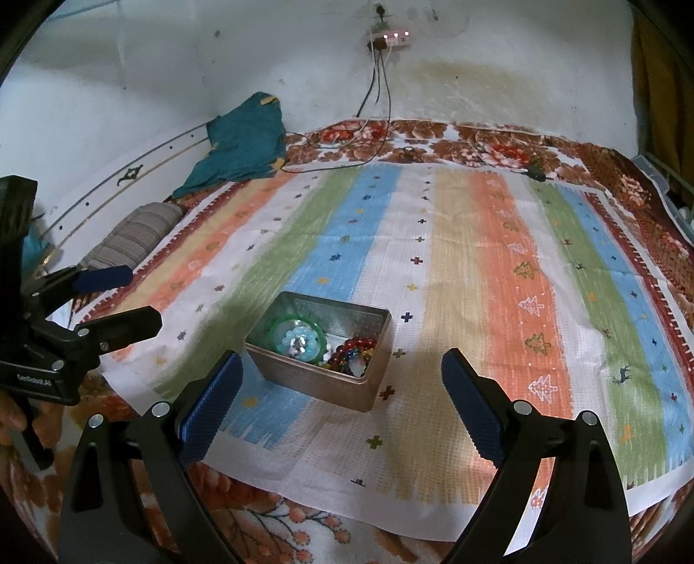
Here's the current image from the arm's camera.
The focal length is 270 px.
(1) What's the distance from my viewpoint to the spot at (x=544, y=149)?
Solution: 67.5 cm.
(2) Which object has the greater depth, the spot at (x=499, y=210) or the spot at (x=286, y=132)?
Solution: The spot at (x=286, y=132).
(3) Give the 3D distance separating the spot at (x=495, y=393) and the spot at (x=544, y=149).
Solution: 103.2 cm.
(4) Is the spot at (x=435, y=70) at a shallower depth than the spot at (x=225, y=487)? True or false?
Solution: False.
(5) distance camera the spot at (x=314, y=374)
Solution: 24.1 cm.
